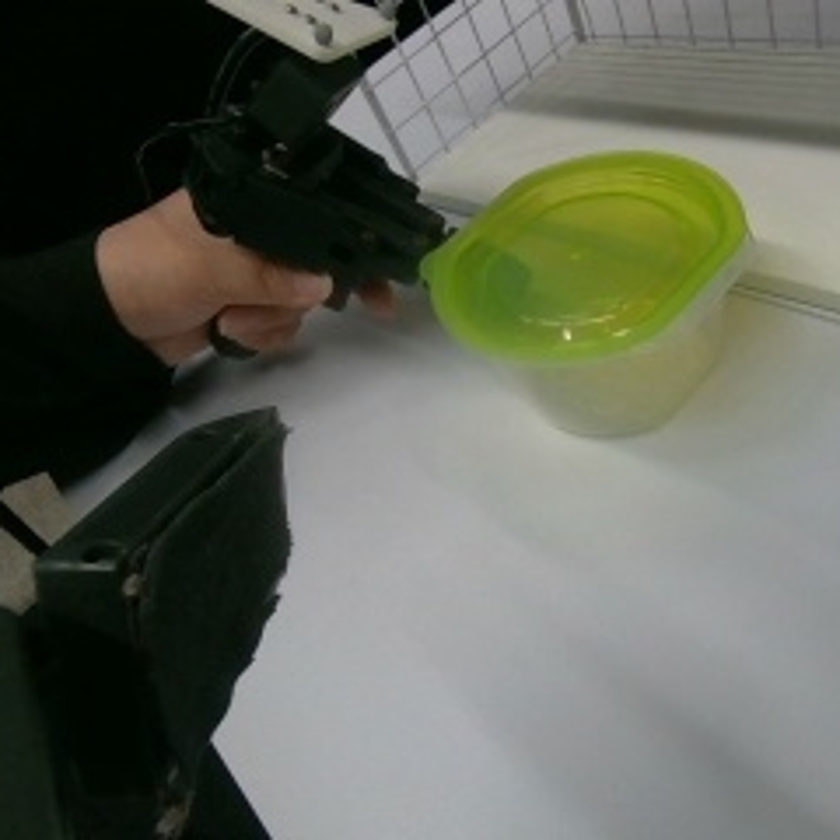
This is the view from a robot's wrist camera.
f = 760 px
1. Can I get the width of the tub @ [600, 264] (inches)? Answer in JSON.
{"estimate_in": 4.0}
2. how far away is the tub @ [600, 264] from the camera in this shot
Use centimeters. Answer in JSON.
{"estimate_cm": 25.2}
